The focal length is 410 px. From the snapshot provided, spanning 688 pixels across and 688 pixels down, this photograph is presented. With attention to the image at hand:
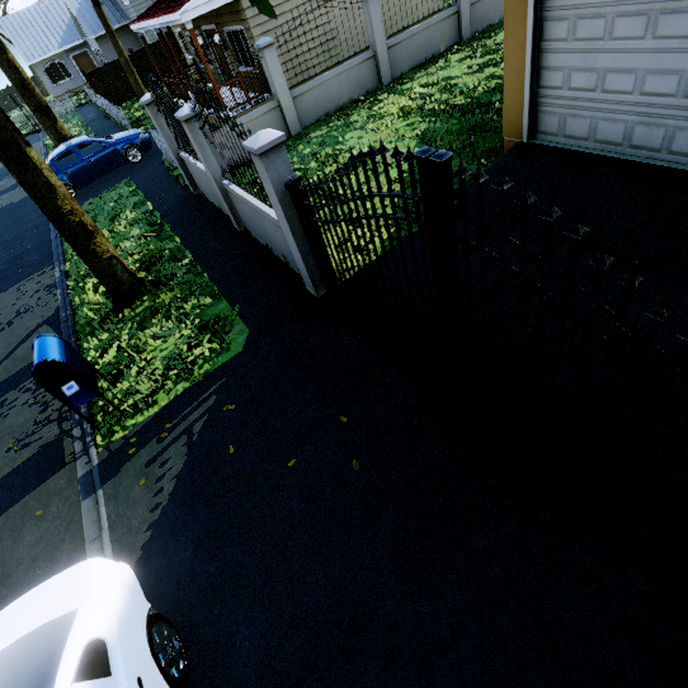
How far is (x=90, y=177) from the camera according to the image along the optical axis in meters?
14.2

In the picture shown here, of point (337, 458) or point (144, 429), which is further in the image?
point (144, 429)

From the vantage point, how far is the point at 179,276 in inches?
317

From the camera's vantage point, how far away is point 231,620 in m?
3.75

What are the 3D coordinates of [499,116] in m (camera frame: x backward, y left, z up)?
(-8.78, -3.30, 4.88)

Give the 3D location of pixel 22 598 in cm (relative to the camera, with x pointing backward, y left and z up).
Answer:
(-335, 274, -216)

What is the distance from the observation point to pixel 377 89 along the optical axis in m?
12.4

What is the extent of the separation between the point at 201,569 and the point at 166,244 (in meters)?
7.54

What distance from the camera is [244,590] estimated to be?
388cm

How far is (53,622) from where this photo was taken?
10.3 ft

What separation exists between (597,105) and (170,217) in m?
9.28

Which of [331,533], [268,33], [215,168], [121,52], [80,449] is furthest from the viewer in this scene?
[121,52]

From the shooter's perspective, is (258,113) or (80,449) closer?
(80,449)

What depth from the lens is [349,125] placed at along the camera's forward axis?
11.0 meters

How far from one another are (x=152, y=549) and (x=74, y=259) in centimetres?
923

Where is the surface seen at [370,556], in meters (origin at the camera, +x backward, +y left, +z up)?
(-3.78, -0.22, -1.94)

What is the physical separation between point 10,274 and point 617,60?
1435cm

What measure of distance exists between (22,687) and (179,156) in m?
10.6

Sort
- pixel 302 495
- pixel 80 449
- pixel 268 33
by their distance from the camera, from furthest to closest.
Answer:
pixel 268 33
pixel 80 449
pixel 302 495

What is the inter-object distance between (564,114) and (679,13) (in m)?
1.73

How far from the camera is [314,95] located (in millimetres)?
11517

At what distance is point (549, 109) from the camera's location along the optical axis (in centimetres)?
648

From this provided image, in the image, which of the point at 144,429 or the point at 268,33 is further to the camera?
the point at 268,33
